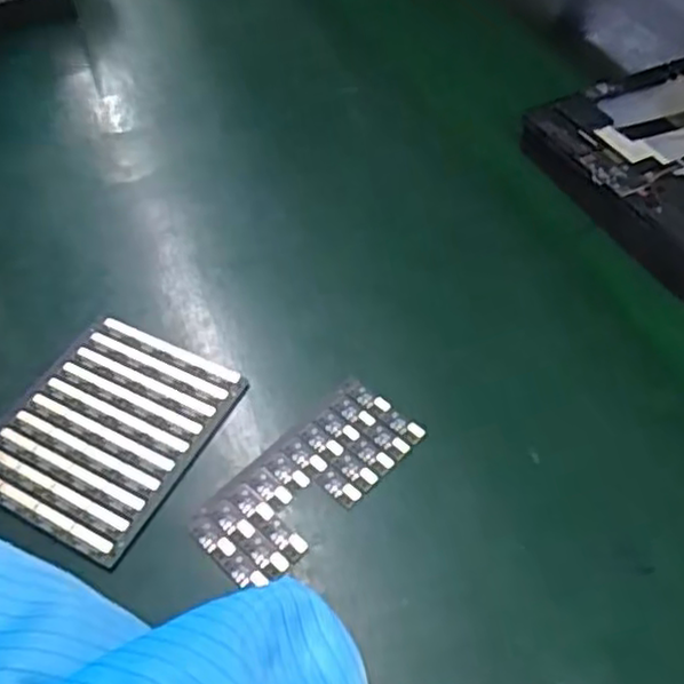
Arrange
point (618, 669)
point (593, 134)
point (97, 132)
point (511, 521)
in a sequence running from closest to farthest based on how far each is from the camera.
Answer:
1. point (618, 669)
2. point (511, 521)
3. point (593, 134)
4. point (97, 132)

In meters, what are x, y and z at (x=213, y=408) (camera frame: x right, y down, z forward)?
(-0.058, 0.029, 0.350)

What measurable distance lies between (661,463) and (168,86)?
0.390 metres

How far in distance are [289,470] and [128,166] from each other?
24.4 cm

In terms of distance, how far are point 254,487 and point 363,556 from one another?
0.053 meters

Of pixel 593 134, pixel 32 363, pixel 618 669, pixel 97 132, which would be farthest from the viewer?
pixel 97 132

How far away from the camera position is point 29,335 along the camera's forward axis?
14.96 inches

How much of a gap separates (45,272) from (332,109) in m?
0.209

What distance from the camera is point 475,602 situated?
0.974 feet

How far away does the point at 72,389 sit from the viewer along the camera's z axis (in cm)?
35.9

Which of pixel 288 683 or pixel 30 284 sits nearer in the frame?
pixel 288 683

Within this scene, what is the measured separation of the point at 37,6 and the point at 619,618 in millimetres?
580

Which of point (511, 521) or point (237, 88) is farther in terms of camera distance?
point (237, 88)

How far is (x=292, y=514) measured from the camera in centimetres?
32.0

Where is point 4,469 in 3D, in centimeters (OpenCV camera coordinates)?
(-14.5, 5.4, 33.5)

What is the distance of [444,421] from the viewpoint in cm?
34.9

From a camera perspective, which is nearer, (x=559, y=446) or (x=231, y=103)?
(x=559, y=446)

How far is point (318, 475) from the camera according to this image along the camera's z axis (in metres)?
0.329

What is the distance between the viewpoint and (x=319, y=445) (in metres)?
0.336

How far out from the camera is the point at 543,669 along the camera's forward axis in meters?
0.280

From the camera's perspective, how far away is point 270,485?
325mm

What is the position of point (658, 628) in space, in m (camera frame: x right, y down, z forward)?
(0.115, 0.103, 0.288)

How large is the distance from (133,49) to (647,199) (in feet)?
1.275
